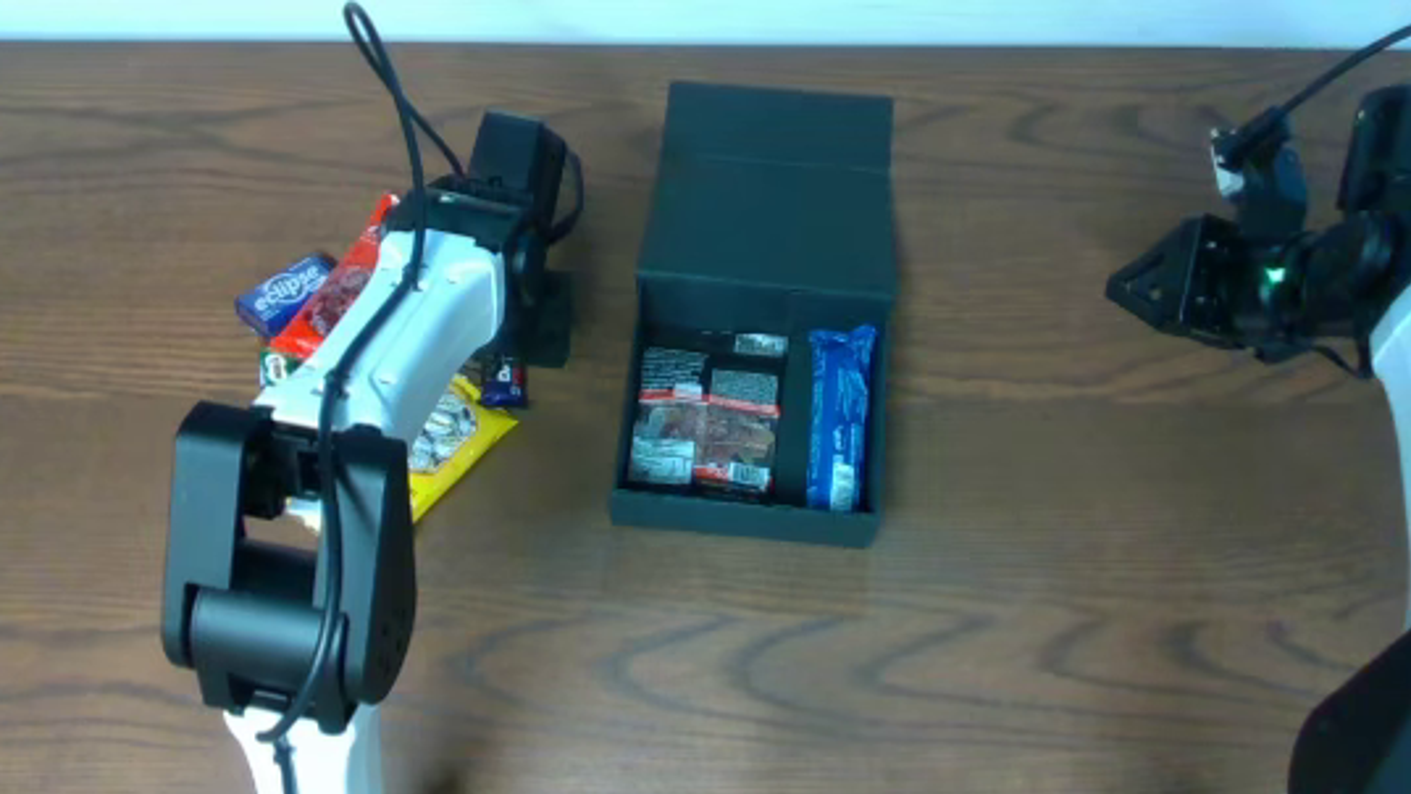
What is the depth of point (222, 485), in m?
0.500
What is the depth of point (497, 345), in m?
0.839
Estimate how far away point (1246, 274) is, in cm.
68.2
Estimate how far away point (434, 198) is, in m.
0.679
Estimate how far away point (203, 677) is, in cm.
53.1
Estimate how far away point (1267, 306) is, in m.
0.672
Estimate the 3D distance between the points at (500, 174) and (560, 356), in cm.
15.7
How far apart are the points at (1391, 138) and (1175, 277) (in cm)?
13.7
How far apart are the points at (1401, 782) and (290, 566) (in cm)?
45.7
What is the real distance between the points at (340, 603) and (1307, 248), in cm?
53.6
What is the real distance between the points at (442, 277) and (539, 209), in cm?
15.5
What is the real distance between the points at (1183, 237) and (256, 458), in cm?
52.0
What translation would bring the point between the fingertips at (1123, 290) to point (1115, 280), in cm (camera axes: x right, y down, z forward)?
-0.8, -0.6, -0.9
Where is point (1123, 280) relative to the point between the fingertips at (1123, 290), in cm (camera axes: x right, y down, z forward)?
-0.6, -0.4, -1.7
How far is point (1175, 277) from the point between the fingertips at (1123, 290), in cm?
7.8
